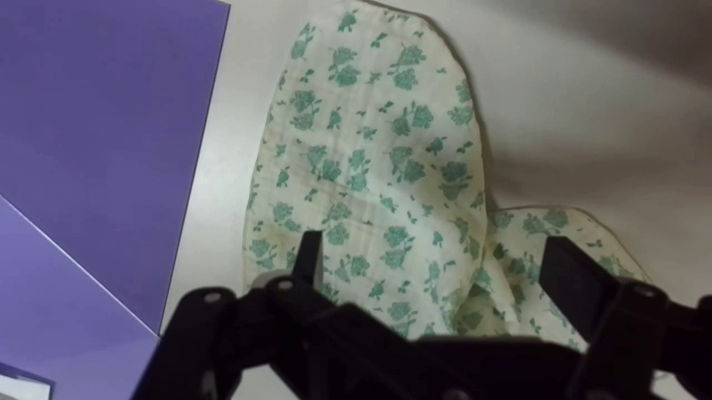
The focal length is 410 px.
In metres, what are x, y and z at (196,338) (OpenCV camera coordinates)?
(-0.036, 0.031, 0.092)

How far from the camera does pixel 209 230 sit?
0.930ft

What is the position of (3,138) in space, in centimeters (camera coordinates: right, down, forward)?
(-24.1, -4.3, 27.7)

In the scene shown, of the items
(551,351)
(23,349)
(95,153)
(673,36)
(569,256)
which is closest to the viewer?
(551,351)

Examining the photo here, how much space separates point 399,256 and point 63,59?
250 mm

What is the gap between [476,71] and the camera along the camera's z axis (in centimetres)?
24.9

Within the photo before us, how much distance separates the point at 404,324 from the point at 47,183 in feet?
0.858

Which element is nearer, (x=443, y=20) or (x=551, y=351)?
(x=551, y=351)

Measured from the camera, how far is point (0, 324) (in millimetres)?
310

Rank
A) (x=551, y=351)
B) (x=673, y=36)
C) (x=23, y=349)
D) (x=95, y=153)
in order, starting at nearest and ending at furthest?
(x=551, y=351) < (x=673, y=36) < (x=95, y=153) < (x=23, y=349)

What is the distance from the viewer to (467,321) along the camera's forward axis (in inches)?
9.32

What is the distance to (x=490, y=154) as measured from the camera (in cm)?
26.0

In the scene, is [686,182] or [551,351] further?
[686,182]

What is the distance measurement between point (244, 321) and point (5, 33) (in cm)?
28.3

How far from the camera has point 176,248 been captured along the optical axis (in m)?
0.288

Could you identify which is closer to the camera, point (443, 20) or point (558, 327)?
point (443, 20)

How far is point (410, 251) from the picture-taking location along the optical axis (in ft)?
0.833

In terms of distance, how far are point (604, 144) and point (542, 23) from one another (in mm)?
84

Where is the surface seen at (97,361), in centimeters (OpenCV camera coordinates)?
(-19.9, 12.2, 31.3)

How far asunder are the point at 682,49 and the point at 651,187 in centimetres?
8.3

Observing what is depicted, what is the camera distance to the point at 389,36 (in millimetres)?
231

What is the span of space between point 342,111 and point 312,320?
18.5 centimetres

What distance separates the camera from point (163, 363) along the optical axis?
84mm
